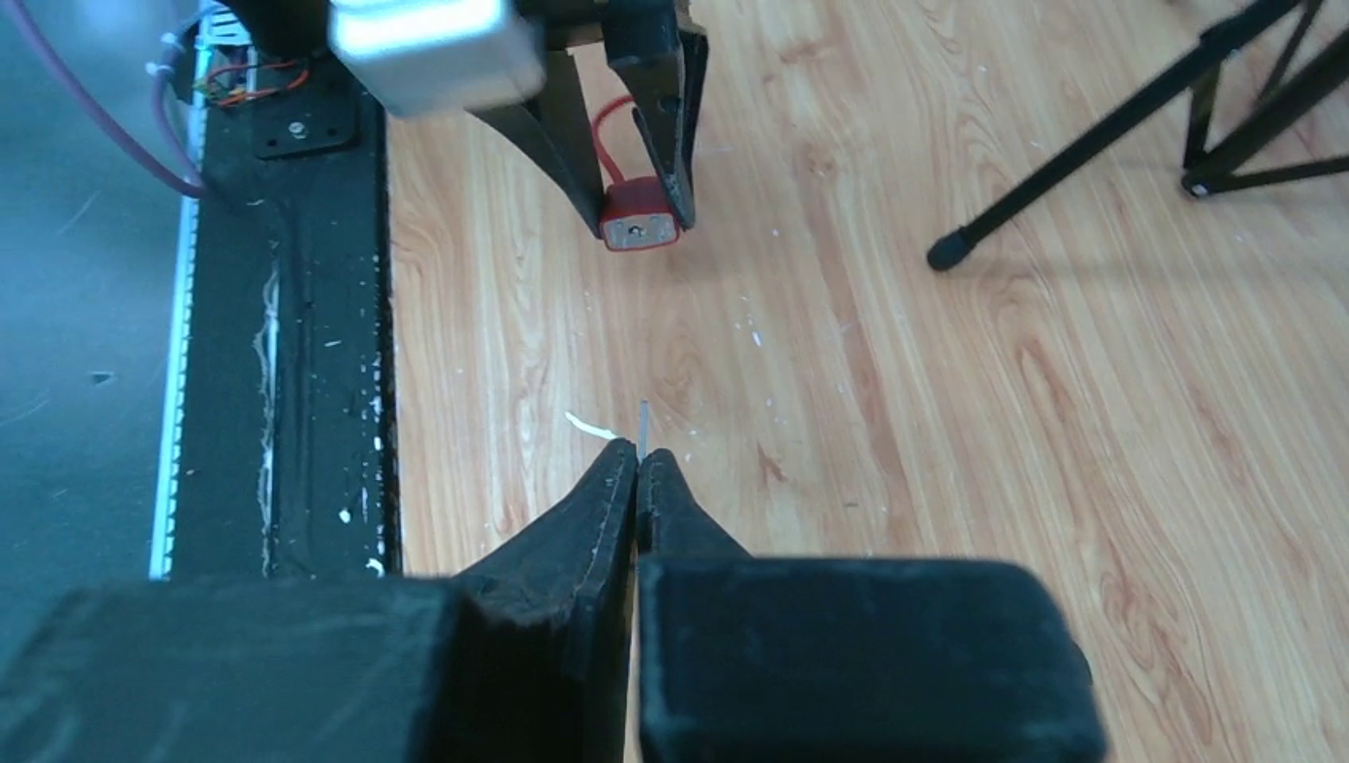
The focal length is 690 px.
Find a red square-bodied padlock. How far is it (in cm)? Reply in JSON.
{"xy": [638, 223], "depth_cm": 29.4}
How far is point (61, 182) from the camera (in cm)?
45.6
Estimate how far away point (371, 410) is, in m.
0.393
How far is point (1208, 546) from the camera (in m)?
0.343
